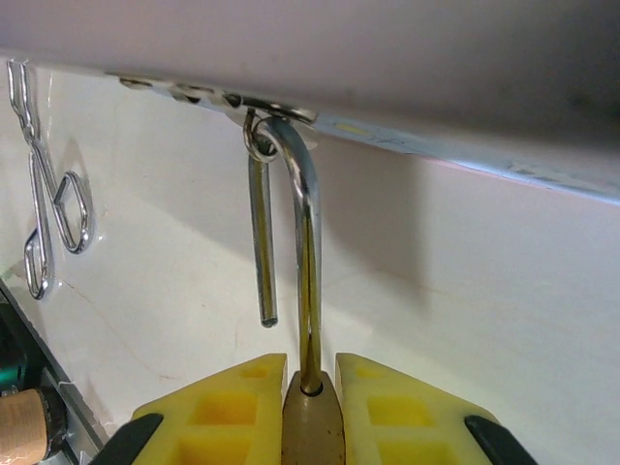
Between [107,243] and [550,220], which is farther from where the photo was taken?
[107,243]

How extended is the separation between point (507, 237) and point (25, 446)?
27.8cm

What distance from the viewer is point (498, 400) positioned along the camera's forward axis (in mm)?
86

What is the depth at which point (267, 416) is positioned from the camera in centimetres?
6.3

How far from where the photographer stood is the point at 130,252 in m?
0.19

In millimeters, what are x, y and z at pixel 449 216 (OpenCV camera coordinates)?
(35, -4, 92)

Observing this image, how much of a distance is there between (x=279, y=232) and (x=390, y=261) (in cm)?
4.1

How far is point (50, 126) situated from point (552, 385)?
300 mm

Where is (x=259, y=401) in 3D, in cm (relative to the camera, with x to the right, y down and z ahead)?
(-0.9, 3.0, 6.8)

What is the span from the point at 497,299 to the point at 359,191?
4.5 cm

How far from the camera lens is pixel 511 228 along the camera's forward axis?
0.08m

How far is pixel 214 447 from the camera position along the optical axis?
6.0cm

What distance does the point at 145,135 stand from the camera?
0.18 metres

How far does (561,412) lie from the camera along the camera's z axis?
78 millimetres

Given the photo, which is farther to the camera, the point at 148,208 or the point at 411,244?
the point at 148,208

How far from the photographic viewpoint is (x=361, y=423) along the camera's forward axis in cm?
6.1

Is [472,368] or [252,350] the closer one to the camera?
[472,368]
